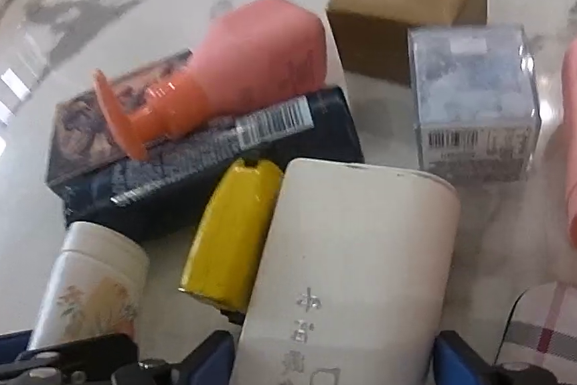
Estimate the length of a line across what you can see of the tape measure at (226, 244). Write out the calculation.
Real size ≈ 4.6 cm
Opposite edges: (210, 305), (250, 161)
Size in the image = √((250 − 210)² + (305 − 161)²) = 149 px
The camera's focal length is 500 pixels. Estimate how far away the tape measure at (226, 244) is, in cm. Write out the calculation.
Distance from the camera = focal length × real size ÷ size in the image = 500 × 4.6 ÷ 149 = 15.4 cm
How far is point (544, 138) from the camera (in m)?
0.202
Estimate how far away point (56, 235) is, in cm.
23.6
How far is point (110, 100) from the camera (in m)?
0.179
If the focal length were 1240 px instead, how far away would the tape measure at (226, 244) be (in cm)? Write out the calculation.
Distance from the camera = focal length × real size ÷ size in the image = 1240 × 4.6 ÷ 149 = 38.3 cm
